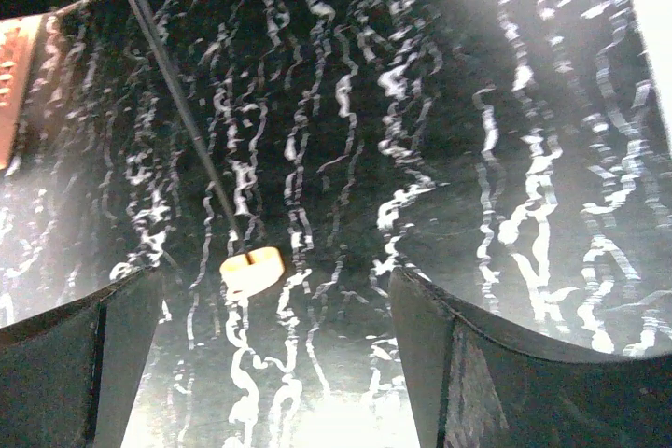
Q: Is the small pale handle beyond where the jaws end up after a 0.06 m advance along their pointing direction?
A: yes
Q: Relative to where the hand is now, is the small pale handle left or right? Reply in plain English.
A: Relative to my fingers, the small pale handle is on my left.
